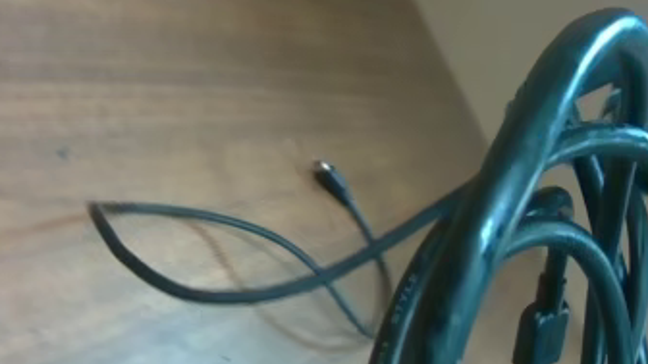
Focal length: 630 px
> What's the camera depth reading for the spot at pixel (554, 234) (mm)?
Around 108 mm.
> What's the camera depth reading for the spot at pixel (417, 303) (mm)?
Around 81 mm.
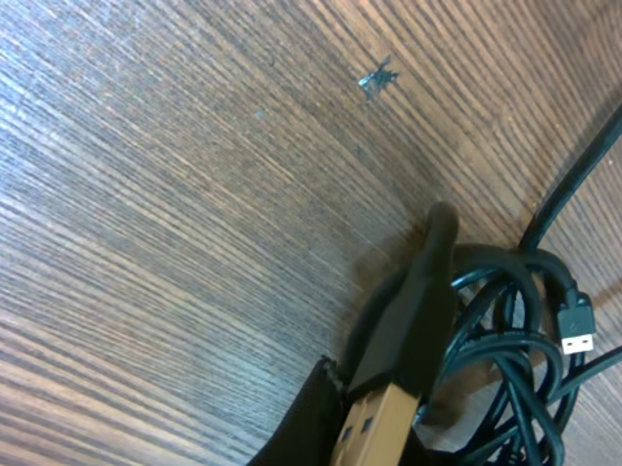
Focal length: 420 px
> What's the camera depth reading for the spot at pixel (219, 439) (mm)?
Around 165 mm.
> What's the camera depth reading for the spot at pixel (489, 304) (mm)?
Around 145 mm.
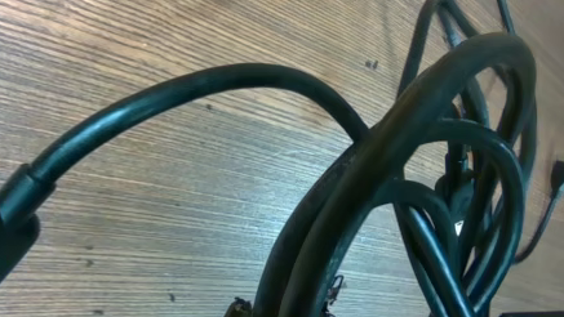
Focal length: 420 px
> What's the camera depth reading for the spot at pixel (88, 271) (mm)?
Around 190 mm.
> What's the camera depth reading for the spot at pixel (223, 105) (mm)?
Around 225 mm.
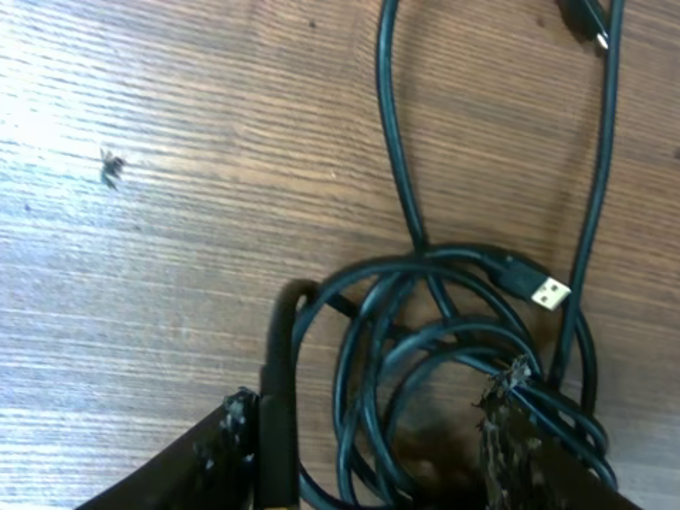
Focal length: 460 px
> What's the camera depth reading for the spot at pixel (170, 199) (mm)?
Around 166 mm.
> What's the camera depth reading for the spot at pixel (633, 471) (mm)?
Around 197 mm.
